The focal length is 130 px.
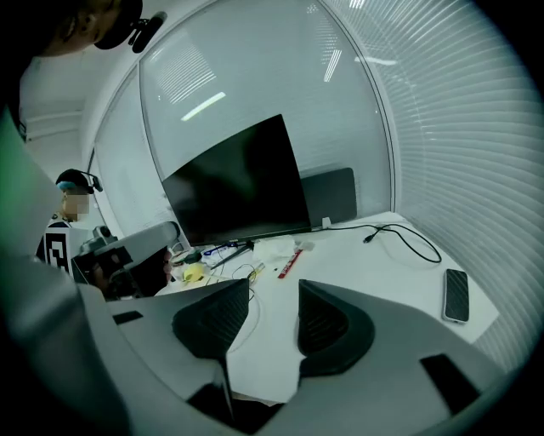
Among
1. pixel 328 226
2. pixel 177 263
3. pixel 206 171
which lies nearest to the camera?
pixel 206 171

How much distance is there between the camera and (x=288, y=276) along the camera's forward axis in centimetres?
39.7

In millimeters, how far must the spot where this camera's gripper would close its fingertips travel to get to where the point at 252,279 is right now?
364

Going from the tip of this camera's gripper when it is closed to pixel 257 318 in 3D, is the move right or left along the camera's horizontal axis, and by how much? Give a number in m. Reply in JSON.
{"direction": "left", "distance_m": 0.039}

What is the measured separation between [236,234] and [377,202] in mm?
677

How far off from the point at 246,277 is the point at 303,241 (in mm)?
275

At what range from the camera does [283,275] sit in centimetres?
40.3

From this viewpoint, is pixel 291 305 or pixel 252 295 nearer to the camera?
pixel 291 305

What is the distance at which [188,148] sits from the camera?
56.7cm

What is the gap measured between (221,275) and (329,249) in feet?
1.47

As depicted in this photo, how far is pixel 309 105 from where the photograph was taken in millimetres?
426

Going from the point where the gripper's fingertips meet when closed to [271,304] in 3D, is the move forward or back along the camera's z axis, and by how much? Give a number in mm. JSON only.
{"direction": "forward", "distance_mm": 213}

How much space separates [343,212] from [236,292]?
22.49 inches

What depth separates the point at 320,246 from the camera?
0.48 meters

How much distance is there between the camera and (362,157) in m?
0.47

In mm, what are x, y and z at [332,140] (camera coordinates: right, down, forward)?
(247, -329, 471)

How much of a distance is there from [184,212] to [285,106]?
0.65m

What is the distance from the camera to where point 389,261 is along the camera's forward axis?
0.993 ft

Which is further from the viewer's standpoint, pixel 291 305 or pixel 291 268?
pixel 291 268

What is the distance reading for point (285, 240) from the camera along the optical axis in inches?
19.38

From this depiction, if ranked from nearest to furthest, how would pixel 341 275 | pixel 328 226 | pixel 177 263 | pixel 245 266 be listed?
1. pixel 341 275
2. pixel 245 266
3. pixel 328 226
4. pixel 177 263

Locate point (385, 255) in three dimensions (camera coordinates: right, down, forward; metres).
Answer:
(0.357, 0.121, 0.329)

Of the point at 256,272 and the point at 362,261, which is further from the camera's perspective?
the point at 256,272

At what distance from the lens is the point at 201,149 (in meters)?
0.56

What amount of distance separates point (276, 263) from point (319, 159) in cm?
46.5

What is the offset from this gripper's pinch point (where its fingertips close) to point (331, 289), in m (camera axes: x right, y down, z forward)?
(0.043, -0.008, -0.035)

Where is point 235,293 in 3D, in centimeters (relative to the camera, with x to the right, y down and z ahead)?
(-2.8, 5.5, 8.3)
